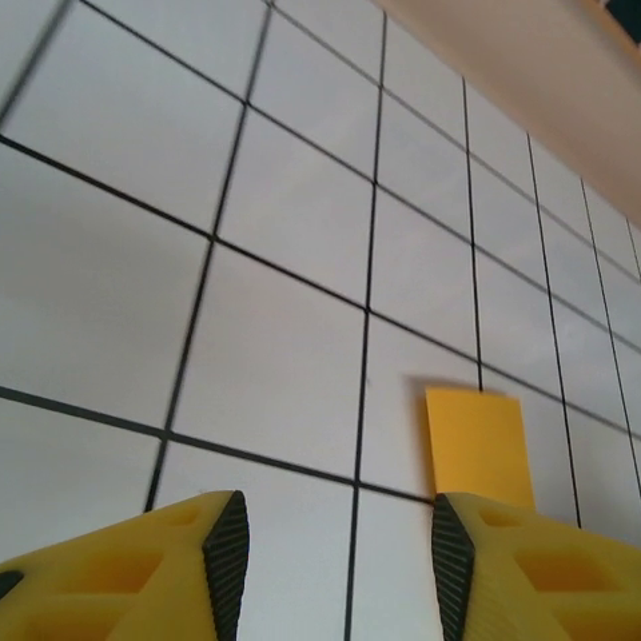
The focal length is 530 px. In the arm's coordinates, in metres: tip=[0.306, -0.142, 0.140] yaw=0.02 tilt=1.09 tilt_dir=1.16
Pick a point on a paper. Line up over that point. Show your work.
Paper: at (480, 448)
Spot straight below the gripper: (108, 553)
Error right in the image ≈ 0.206 m
Error up in the image ≈ 0.067 m
Image right, in the arm's axes = (cos(yaw), sin(yaw)) = (cos(0.02), sin(0.02)) = (1.000, 0.020)
Image up, in the arm's axes = (-sin(yaw), cos(yaw)) = (-0.020, 1.000)
Move = error right × image right + error up × image up = 0.206 × (1.000, 0.020) + 0.067 × (-0.020, 1.000) = (0.205, 0.071) m
Goal = tip + move = (0.306, -0.142) + (0.205, 0.071) = (0.511, -0.071) m
Length of the move = √(0.205² + 0.071²) = 0.217 m
Lined up already (within 0.02 m)? 0.217 ≥ 0.02, so no
